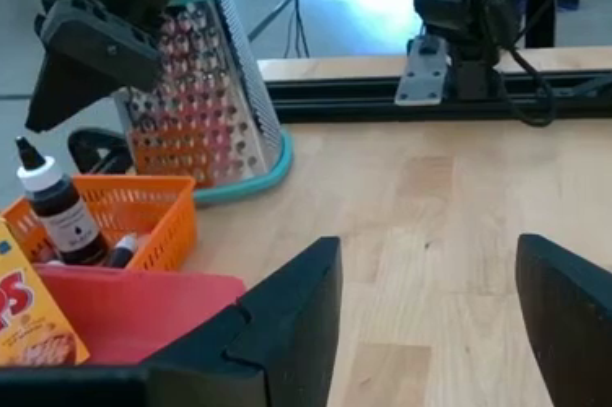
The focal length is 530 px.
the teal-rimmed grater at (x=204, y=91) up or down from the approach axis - down
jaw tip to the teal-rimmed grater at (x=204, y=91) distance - 39 cm
